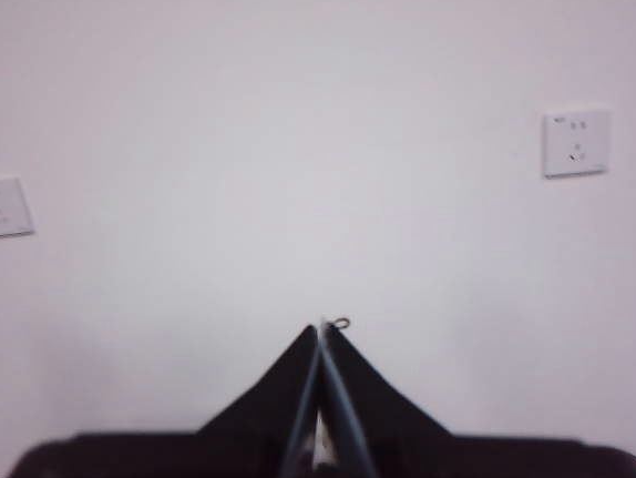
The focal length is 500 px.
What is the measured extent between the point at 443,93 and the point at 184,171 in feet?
1.34

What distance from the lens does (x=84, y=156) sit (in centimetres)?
78.1

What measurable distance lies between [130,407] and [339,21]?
2.405 feet

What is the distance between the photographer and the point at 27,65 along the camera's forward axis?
751 mm

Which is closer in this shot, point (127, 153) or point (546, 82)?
point (546, 82)

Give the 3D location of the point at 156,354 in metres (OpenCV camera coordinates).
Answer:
(-0.277, 0.199, 0.864)

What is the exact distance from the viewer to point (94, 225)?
0.81m

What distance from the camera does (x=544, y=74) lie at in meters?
0.72

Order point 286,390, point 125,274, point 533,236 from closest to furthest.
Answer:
1. point 286,390
2. point 533,236
3. point 125,274

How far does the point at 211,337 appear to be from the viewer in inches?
33.50

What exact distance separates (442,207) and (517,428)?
415mm

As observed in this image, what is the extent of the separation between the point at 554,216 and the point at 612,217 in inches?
3.37

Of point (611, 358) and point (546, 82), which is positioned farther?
point (611, 358)

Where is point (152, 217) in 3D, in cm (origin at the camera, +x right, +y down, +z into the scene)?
(-26.4, -3.4, 80.1)

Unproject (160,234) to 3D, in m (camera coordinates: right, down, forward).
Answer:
(-0.254, -0.007, 0.808)

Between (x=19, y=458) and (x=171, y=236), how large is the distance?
54.2 cm

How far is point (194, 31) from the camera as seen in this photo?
2.392 feet

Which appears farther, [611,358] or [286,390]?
[611,358]

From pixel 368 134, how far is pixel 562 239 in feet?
1.12

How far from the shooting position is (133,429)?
907mm

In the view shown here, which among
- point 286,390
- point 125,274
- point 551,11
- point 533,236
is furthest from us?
point 125,274

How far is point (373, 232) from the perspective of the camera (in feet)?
2.59

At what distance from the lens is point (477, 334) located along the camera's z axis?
820 millimetres
